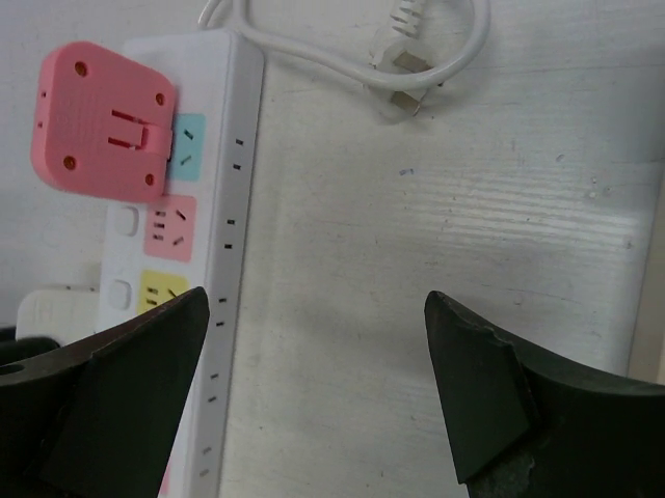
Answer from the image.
Prompt: Which direction in the picture, left or right, would the white plastic power strip located at (177, 244) travel if it were pushed directly toward the gripper?
Response: right

Prompt: With only the camera's flash as light, would the white plastic power strip located at (177, 244) receive more flash light than the beige power strip located at (647, 355)?
Response: no

Prompt: A stop to keep the white plastic power strip located at (177, 244) from being shoved away by the gripper should go on which side of the white plastic power strip located at (177, 244), right or left, in the camera's view?
Response: left

Prompt: Counting everything to the gripper's left as seen by the camera, is the beige power strip located at (647, 355) one of the things counted?
Response: no

Prompt: Would it be wrong to deny that the beige power strip located at (647, 355) is to the left of the pink rectangular plug block located at (102, 135), from the camera's perspective?
Response: no

